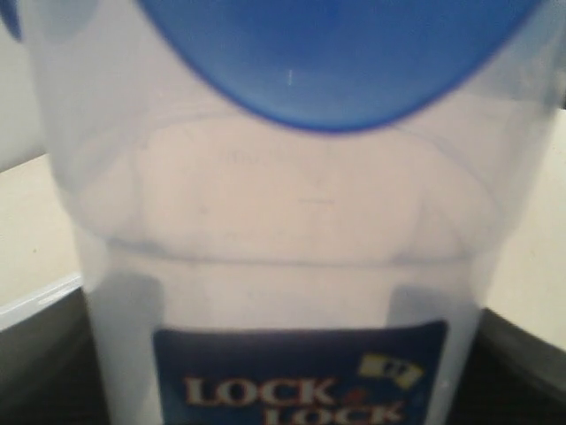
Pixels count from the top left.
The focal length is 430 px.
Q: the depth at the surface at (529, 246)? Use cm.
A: approximately 29.7 cm
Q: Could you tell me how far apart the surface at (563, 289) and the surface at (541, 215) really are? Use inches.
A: approximately 3.7 in
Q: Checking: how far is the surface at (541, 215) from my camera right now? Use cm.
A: approximately 33.6 cm
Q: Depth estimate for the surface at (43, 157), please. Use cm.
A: approximately 37.6 cm
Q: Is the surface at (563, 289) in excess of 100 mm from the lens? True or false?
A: true
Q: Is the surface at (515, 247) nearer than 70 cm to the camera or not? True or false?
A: true
